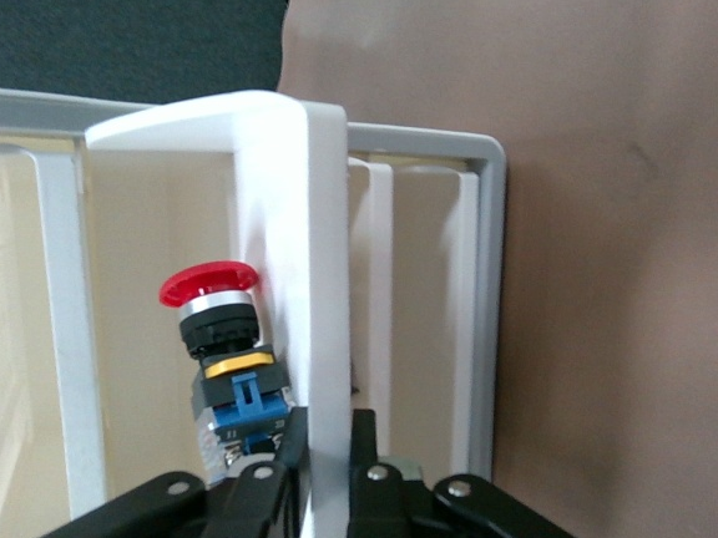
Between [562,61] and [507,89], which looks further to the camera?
[507,89]

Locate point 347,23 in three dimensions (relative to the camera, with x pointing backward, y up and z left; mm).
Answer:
(-450, 230, 11)

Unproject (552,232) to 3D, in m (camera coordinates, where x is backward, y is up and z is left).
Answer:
(-0.255, 0.019, -0.103)

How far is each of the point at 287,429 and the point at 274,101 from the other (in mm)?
96

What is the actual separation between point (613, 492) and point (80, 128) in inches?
10.96

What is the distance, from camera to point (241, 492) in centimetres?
10.9

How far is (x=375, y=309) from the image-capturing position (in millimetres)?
238

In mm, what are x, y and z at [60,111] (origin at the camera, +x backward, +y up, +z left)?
(-169, 55, 105)

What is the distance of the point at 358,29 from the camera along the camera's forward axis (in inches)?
17.06

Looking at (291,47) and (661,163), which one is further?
(291,47)

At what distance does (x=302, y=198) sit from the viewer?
0.127 meters

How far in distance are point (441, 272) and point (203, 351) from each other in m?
0.159

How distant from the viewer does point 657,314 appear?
0.207m

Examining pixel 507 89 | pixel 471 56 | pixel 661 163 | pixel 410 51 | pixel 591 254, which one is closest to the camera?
pixel 661 163

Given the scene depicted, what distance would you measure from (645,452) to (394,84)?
30.4cm

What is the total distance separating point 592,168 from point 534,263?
0.194ft

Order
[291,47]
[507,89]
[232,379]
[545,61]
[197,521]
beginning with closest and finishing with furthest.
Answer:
[197,521]
[232,379]
[545,61]
[507,89]
[291,47]

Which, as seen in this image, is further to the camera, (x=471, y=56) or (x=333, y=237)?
(x=471, y=56)

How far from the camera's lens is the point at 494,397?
298 millimetres

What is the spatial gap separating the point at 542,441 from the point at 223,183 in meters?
0.220

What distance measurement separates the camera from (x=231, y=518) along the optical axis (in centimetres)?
9.3

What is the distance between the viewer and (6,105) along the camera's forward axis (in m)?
0.162

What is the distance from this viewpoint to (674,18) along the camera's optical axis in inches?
7.74
